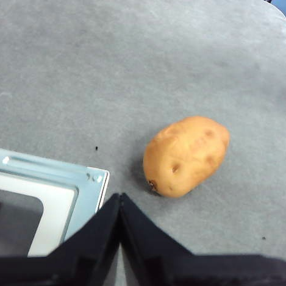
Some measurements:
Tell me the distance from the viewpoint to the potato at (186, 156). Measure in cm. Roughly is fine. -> 24
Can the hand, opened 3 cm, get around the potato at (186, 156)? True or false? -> False.
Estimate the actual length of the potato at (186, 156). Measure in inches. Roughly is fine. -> 4
